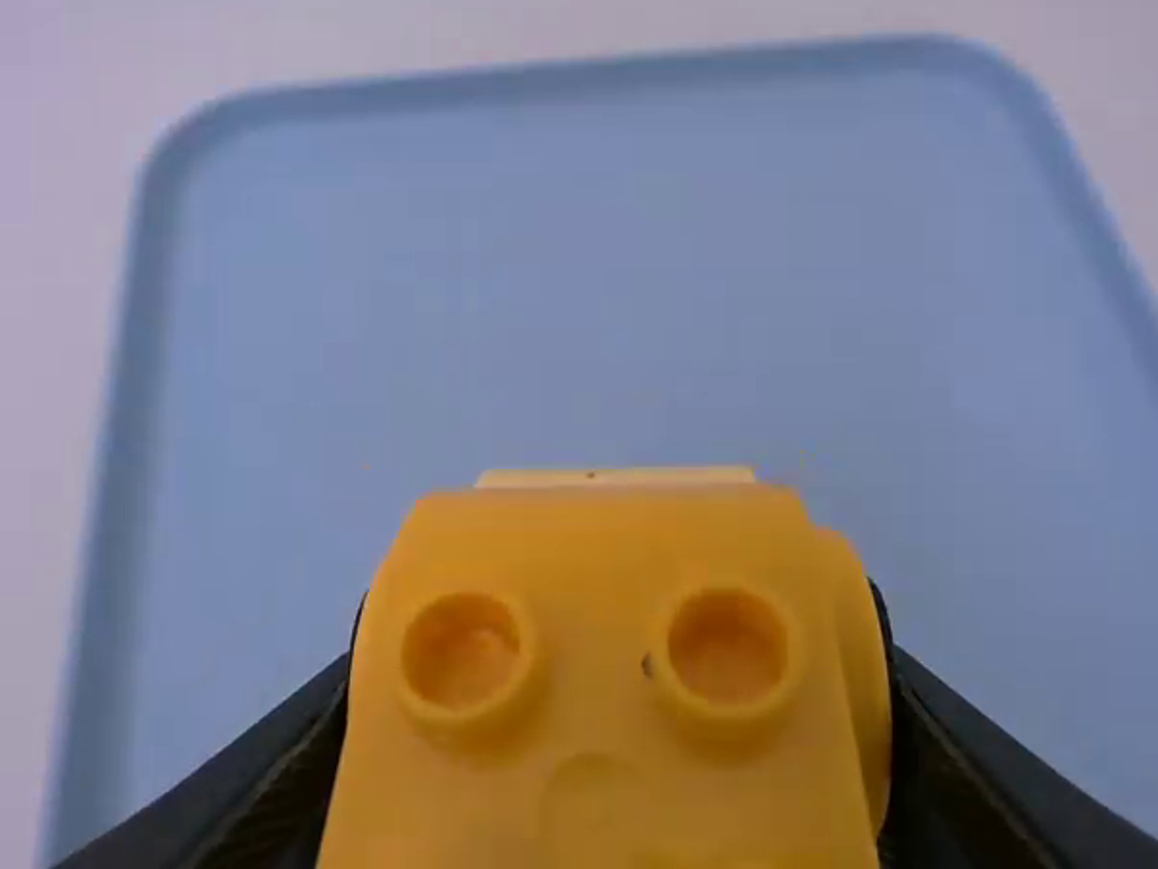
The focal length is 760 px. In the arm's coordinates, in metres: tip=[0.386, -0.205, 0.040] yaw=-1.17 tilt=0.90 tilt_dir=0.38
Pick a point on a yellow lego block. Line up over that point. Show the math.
Yellow lego block: at (597, 573)
Where the gripper would land: (623, 692)
Gap right in the image ≈ -0.003 m
Gap up in the image ≈ 0.009 m
Image right, in the arm's axes = (cos(yaw), sin(yaw)) = (cos(-1.17), sin(-1.17)) = (0.390, -0.921)
Image up, in the arm's axes = (-sin(yaw), cos(yaw)) = (0.921, 0.390)
Move = gap right × image right + gap up × image up = -0.003 × (0.390, -0.921) + 0.009 × (0.921, 0.390) = (0.007, 0.006) m
Goal = tip + move = (0.386, -0.205) + (0.007, 0.006) = (0.393, -0.199) m
Length of the move = √(0.007² + 0.006²) = 0.009 m
Lined up before the move (within 0.02 m)? 0.009 < 0.02, so yes
